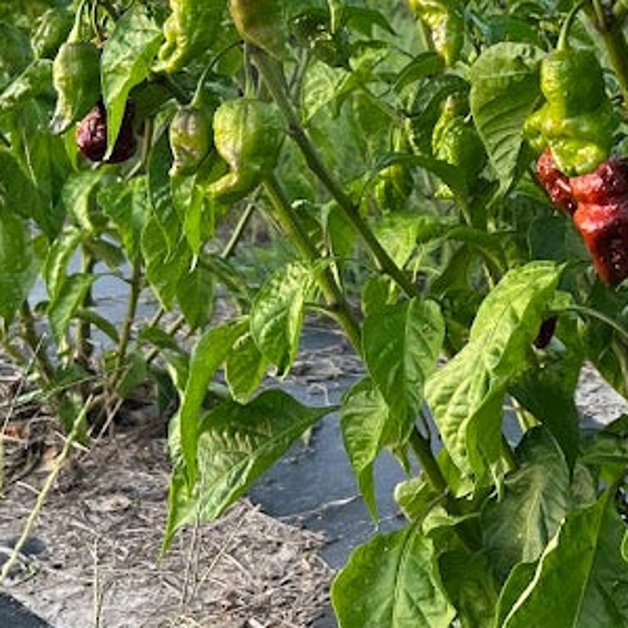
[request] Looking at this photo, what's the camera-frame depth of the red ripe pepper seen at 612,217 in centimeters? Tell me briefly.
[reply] Roughly 58.9 cm from the viewpoint.
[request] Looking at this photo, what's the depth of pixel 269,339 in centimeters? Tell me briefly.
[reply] Roughly 68.4 cm from the viewpoint.
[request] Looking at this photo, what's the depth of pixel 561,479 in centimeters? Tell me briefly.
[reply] Roughly 69.8 cm from the viewpoint.
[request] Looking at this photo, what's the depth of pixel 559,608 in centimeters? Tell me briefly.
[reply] Roughly 63.9 cm from the viewpoint.
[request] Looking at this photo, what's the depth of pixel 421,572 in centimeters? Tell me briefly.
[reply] Roughly 69.6 cm from the viewpoint.
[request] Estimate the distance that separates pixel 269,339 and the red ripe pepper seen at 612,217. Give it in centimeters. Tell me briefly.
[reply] Just about 17.1 cm.
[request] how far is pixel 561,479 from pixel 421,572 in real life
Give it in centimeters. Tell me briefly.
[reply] Straight line: 6.8 cm.
